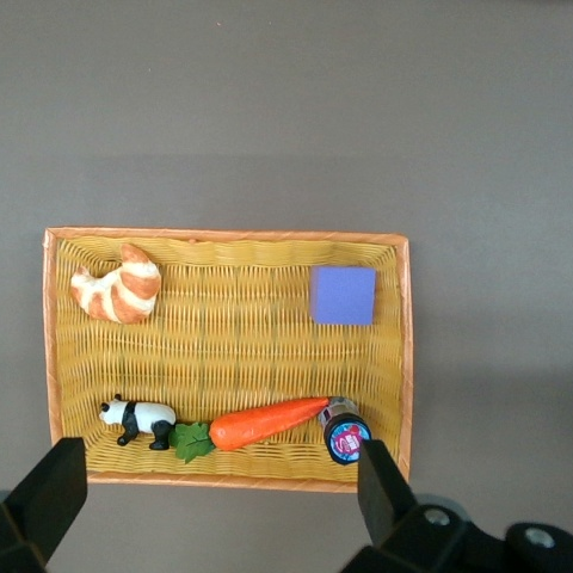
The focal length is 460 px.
If the gripper moves 470 mm in the direction it points, is it still short of the orange-and-white striped croissant-like toy at [121, 297], or not? Reply YES or NO.
Answer:
NO
If the gripper moves 1000 mm in the direction it points, is it still short of the basket at [229, 340], or not? Reply YES or NO.
Answer:
NO
For a straight-on approach to the orange-and-white striped croissant-like toy at [121, 297], what lateral and vertical repositioning does the gripper need first? Use a full sentence.
Answer:
Aligning the claw with the orange-and-white striped croissant-like toy at [121, 297] in the gripper's own frame takes 134 mm to the left and 25 mm up.
